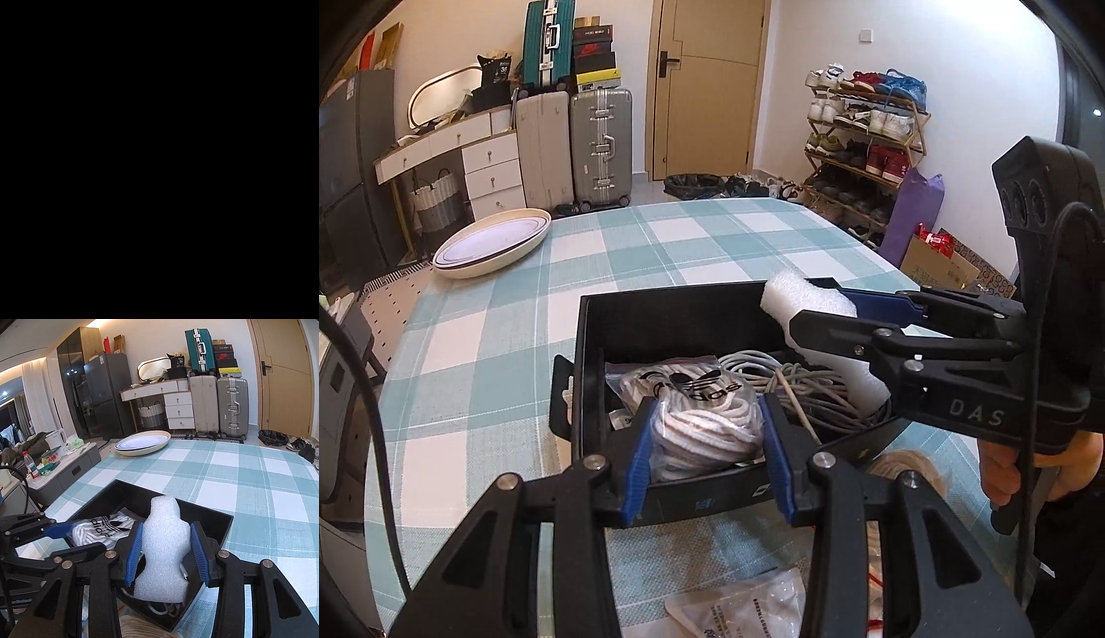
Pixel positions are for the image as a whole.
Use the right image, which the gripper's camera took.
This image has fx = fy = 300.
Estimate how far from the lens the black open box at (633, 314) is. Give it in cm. 18.3 centimeters.
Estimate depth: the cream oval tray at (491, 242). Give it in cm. 36.1 centimeters.
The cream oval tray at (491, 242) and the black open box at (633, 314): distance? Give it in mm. 358 millimeters.
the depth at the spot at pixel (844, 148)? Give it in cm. 132.3 centimeters.
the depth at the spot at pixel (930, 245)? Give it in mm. 939 millimeters.
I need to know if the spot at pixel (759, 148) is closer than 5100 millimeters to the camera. Yes.
